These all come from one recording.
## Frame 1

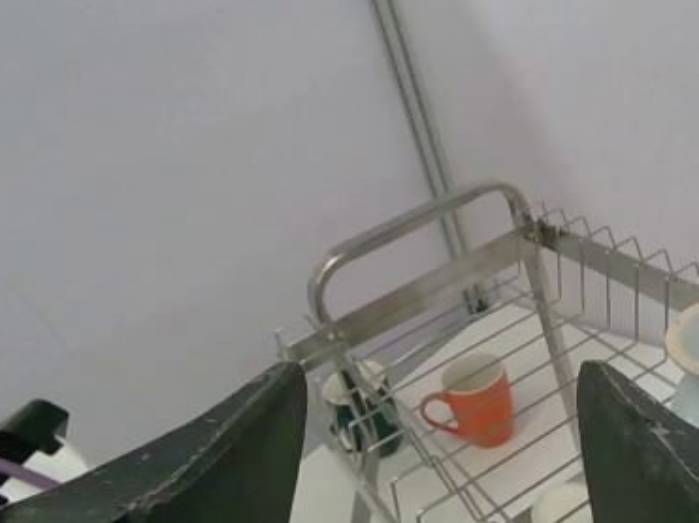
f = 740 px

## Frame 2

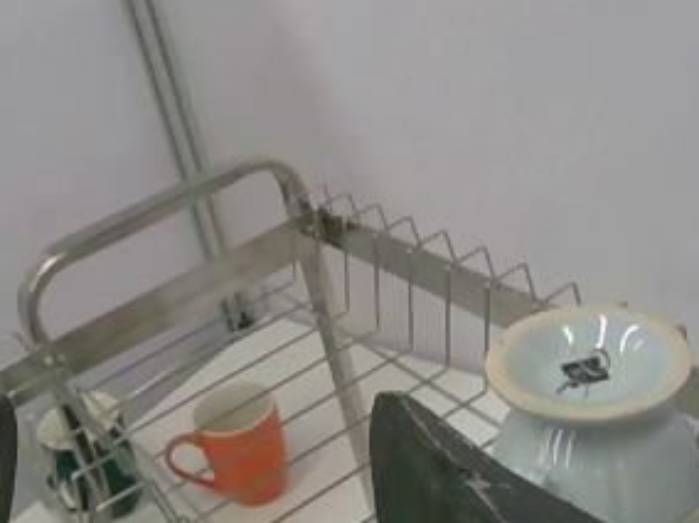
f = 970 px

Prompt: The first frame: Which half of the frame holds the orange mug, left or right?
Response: right

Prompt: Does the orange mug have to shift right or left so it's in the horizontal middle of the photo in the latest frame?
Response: right

